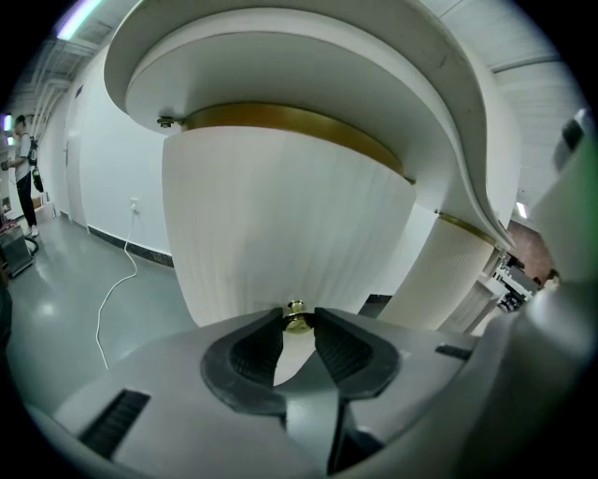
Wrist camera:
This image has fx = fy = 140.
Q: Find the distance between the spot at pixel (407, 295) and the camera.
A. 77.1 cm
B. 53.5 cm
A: B. 53.5 cm
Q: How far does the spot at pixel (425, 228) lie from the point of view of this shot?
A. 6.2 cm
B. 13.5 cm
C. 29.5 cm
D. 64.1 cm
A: D. 64.1 cm
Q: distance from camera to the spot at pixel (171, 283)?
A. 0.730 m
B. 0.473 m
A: A. 0.730 m
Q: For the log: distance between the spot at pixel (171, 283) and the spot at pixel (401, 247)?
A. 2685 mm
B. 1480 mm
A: B. 1480 mm
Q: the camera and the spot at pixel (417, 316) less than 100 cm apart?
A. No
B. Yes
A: B. Yes
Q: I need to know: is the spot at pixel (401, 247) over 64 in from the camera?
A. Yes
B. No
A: B. No
